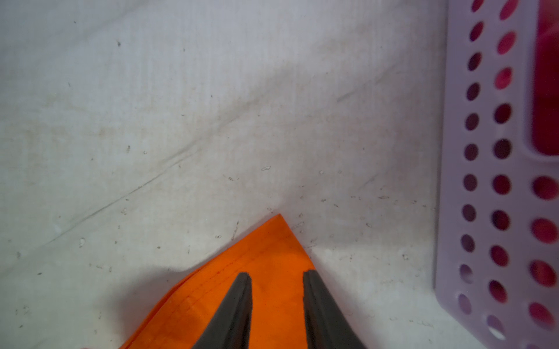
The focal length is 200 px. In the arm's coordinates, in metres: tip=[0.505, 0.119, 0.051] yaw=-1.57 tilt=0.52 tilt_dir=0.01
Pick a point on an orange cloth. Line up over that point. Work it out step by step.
Orange cloth: pixel (268, 255)
Going straight down, the gripper lands at: (277, 261)
Error right in the image ≈ -0.006 m
Error up in the image ≈ 0.004 m
Image right, in the arm's axes = (cos(yaw), sin(yaw)) = (cos(-1.57), sin(-1.57)) = (0.001, -1.000)
Image up, in the arm's axes = (-sin(yaw), cos(yaw)) = (1.000, 0.001)
Move = error right × image right + error up × image up = -0.006 × (0.001, -1.000) + 0.004 × (1.000, 0.001) = (0.004, 0.006) m
Goal = tip + move = (0.505, 0.119) + (0.004, 0.006) = (0.509, 0.125) m
Distance to move = √(0.004² + 0.006²) = 0.007 m
Lined up before the move (within 0.02 m)? 0.007 < 0.02, so yes
